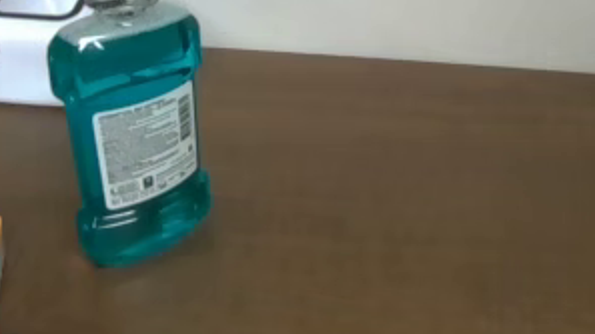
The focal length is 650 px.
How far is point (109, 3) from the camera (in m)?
0.302
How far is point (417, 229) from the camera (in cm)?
40.0
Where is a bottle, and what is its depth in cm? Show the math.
Position in the image: (125, 55)
Endpoints: (60, 97), (194, 89)
Size in the image = √((194 − 60)² + (97 − 89)²) = 134 px
True size ≈ 6.6 cm
Depth = focal length × true size ÷ size in the image = 650 × 6.6 ÷ 134 = 32.0 cm
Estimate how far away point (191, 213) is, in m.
0.372
